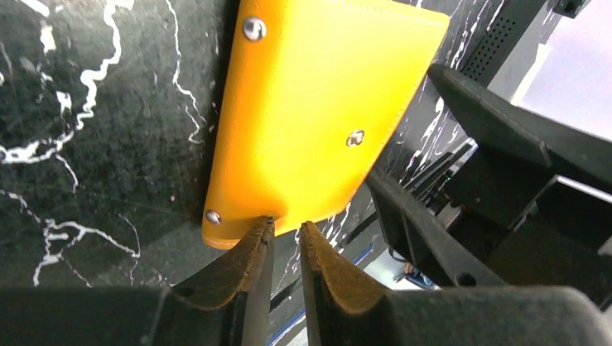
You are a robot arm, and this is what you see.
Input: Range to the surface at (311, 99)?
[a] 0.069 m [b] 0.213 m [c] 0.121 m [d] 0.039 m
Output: [c] 0.121 m
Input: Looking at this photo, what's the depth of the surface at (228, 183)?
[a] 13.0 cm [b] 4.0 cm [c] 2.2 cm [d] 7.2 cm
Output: [a] 13.0 cm
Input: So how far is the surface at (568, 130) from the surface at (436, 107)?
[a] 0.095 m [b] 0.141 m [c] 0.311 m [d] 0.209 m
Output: [b] 0.141 m
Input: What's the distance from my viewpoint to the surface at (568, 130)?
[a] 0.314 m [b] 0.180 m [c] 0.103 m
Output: [b] 0.180 m
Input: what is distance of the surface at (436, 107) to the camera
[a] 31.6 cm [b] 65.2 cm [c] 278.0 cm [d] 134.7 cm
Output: [a] 31.6 cm
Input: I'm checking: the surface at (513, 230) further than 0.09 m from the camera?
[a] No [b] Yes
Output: [b] Yes
